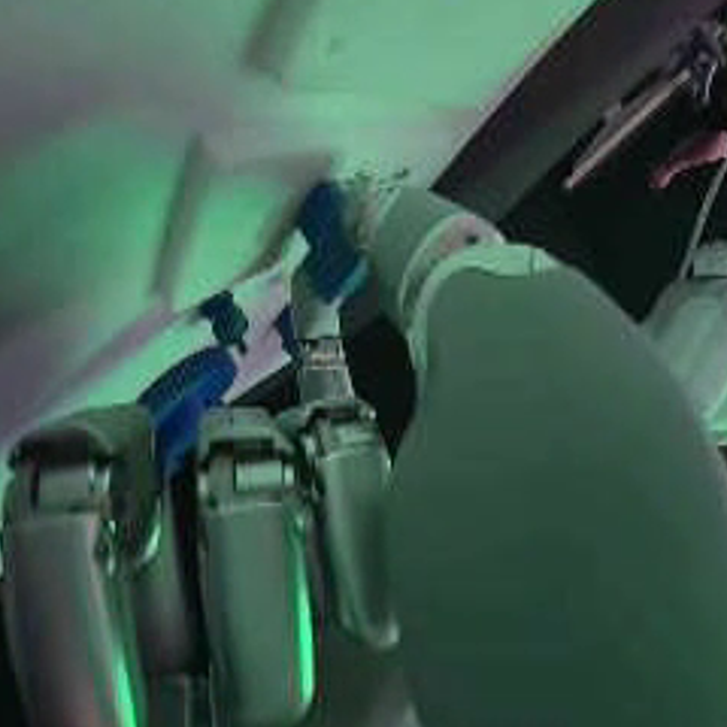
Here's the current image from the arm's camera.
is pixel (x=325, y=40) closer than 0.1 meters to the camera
yes
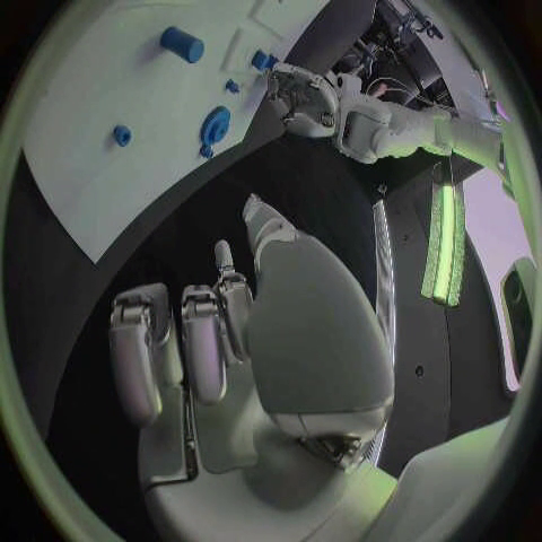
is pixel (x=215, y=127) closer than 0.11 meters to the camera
no
